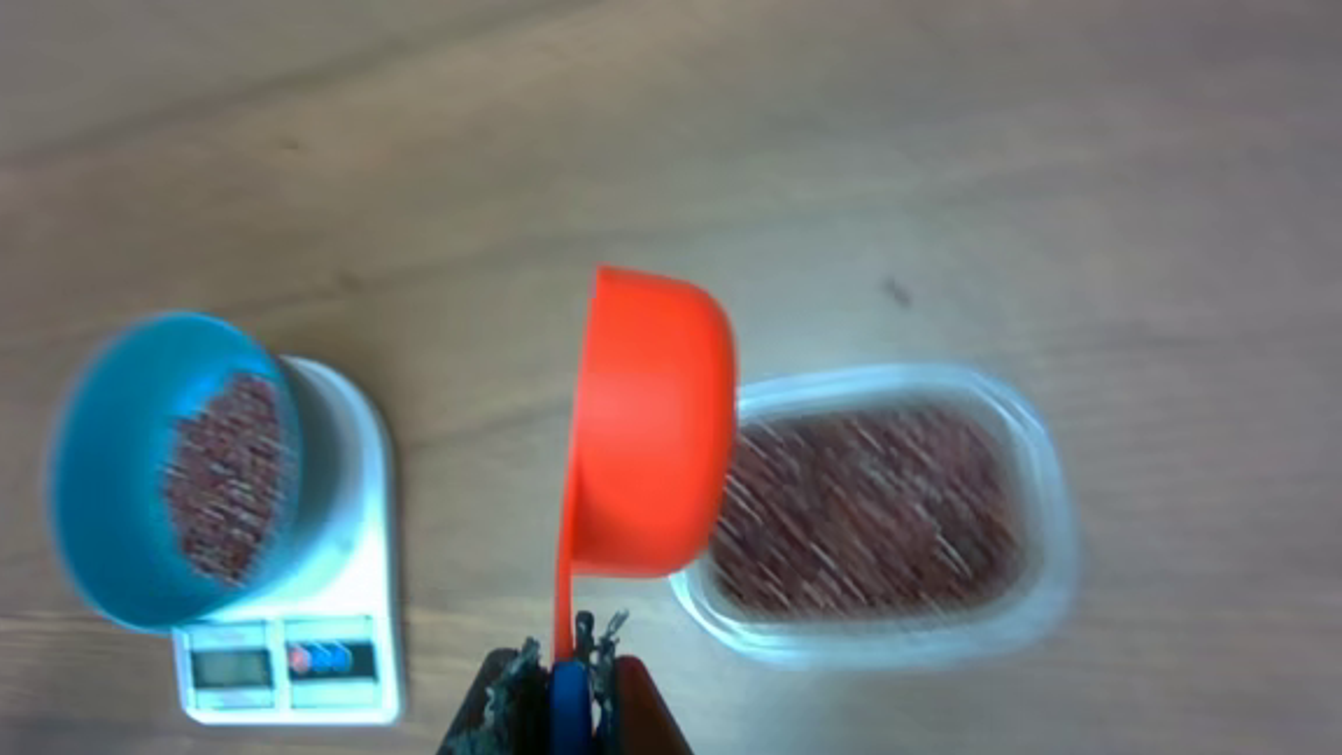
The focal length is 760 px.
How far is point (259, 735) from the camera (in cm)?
47.2
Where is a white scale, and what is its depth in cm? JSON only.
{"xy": [287, 660], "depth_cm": 45.2}
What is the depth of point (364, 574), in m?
0.439
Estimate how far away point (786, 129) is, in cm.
42.0
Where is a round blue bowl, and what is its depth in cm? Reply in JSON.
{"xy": [173, 357], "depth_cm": 43.8}
